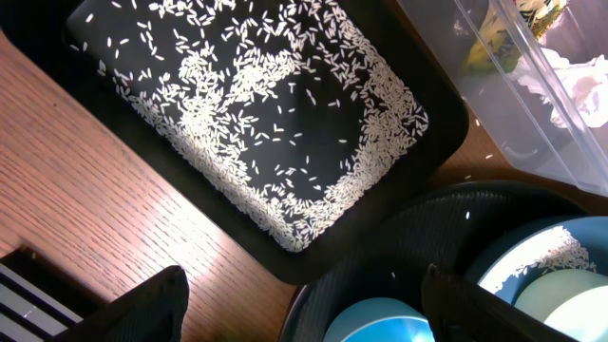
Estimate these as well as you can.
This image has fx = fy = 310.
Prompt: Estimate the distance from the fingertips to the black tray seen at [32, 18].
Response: I'd put it at 243 mm.

